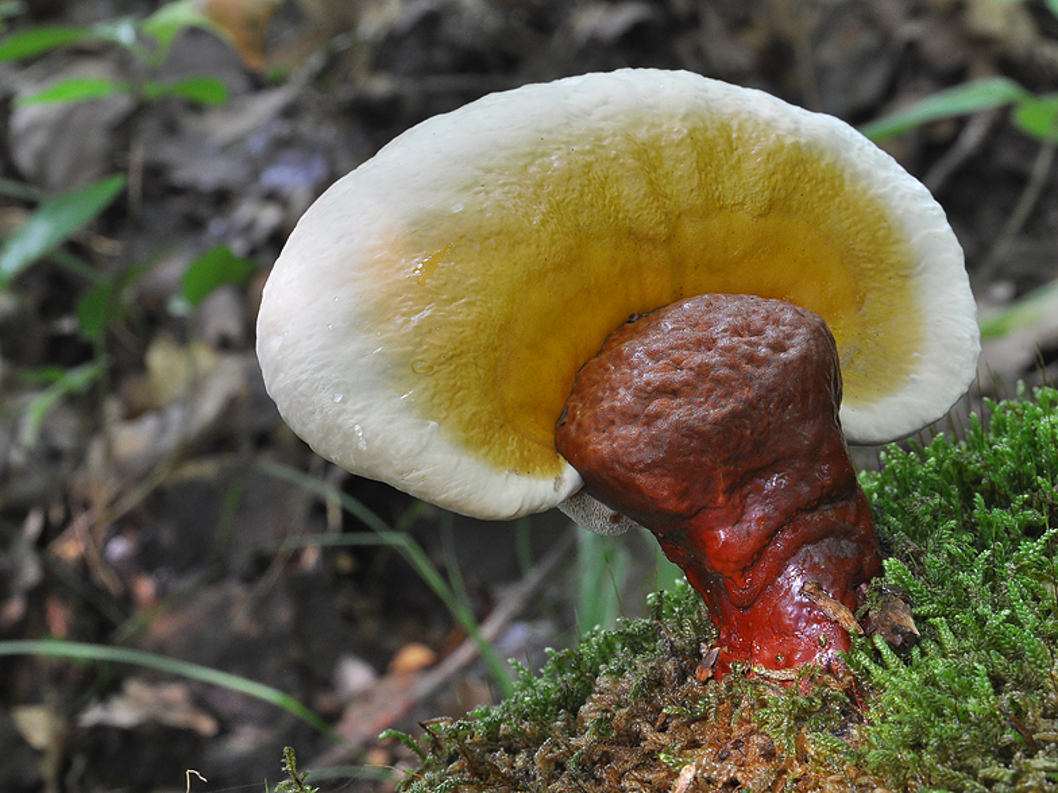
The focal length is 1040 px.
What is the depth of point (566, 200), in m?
0.128
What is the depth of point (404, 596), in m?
0.326
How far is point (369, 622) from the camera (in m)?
0.314
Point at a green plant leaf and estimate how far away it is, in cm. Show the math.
Position in the image: (949, 105)
Edge pixels: (860, 131), (1019, 85)
Span in pixels = sqrt((1019 - 860)^2 + (131 - 85)^2) = 166 px
True span: about 4.1 cm
Distance = focal length * true span / span in pixels = 1040 * 4.1 / 166 = 25.7 cm
